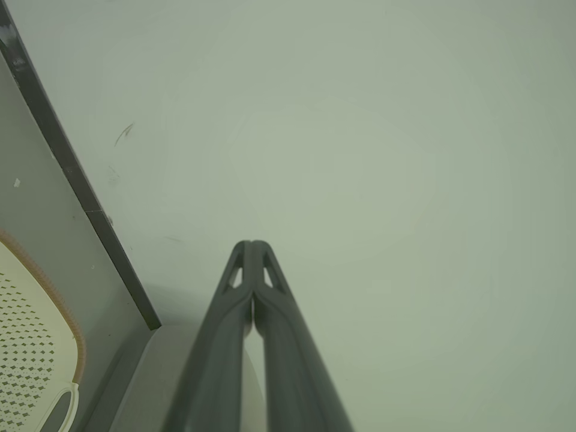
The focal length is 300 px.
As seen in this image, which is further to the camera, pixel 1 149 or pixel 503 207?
pixel 503 207

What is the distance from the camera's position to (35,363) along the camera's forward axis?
37.9cm

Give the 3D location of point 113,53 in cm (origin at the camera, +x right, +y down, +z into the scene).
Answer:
(-28.7, -27.0, 44.3)

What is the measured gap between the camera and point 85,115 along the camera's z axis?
0.50 meters

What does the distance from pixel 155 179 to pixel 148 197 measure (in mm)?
49

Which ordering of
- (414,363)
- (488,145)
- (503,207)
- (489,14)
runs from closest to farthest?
(489,14)
(488,145)
(503,207)
(414,363)

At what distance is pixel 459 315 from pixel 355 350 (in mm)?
282

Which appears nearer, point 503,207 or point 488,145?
point 488,145

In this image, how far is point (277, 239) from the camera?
64.6cm

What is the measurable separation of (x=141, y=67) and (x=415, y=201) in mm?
547

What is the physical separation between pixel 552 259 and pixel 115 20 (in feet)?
3.07

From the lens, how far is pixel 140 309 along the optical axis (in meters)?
0.79

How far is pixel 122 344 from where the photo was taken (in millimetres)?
697

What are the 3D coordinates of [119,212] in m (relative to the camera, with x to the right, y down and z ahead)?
(-0.376, -0.007, 0.620)

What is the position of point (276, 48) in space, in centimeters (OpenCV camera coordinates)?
(-1.7, -25.8, 44.4)

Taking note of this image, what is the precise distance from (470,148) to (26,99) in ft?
2.61

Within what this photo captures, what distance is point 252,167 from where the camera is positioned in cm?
55.6

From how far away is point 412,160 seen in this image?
0.54 meters

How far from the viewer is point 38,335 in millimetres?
384

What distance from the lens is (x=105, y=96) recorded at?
1.581ft

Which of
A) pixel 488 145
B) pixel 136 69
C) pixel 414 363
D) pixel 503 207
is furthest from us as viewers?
pixel 414 363

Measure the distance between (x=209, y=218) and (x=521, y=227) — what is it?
2.033 feet

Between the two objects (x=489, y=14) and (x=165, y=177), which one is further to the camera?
(x=165, y=177)
